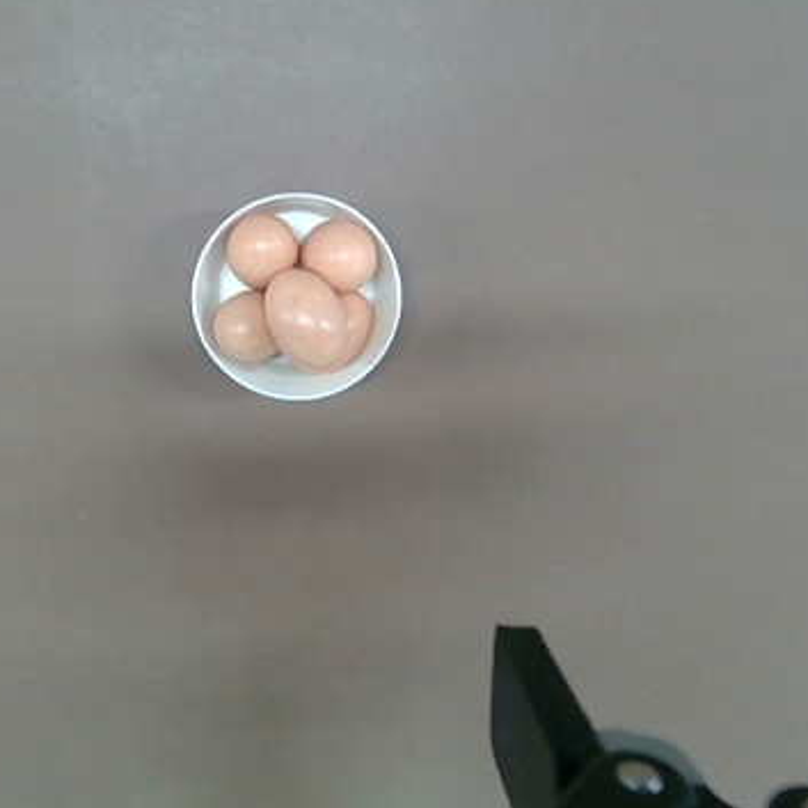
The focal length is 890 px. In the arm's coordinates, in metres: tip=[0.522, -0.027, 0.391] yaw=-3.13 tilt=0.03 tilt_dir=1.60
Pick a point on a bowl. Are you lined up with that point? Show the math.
Bowl: pixel (275, 376)
Going straight down, the gripper lands at: (272, 339)
Gap right in the picture ≈ 0.001 m
Gap up in the picture ≈ -0.026 m
Picture right, in the arm's axes = (cos(yaw), sin(yaw)) = (cos(-3.13), sin(-3.13)) = (-1.000, -0.012)
Picture up, in the arm's axes = (-sin(yaw), cos(yaw)) = (0.012, -1.000)
Move = gap right · picture right + gap up · picture up = 0.001 · (-1.000, -0.012) + (-0.026) · (0.012, -1.000) = (-0.001, 0.026) m
Goal = tip + move = (0.522, -0.027) + (-0.001, 0.026) = (0.521, -0.001) m
Length of the move = √((-0.001)² + 0.026²) = 0.026 m
Lined up (within 0.02 m)? 0.026 ≥ 0.02, so no
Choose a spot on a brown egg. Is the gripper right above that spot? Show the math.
Brown egg: pixel (259, 243)
Going straight down, the gripper lands at: (272, 339)
Gap right in the picture ≈ -0.006 m
Gap up in the picture ≈ 0.053 m
Picture right, in the arm's axes = (cos(yaw), sin(yaw)) = (cos(-3.13), sin(-3.13)) = (-1.000, -0.012)
Picture up, in the arm's axes = (-sin(yaw), cos(yaw)) = (0.012, -1.000)
Move = gap right · picture right + gap up · picture up = -0.006 · (-1.000, -0.012) + 0.053 · (0.012, -1.000) = (0.007, -0.053) m
Goal = tip + move = (0.522, -0.027) + (0.007, -0.053) = (0.529, -0.080) m
Length of the move = √(0.007² + (-0.053)²) = 0.053 m
Lined up (within 0.02 m)? 0.053 ≥ 0.02, so no
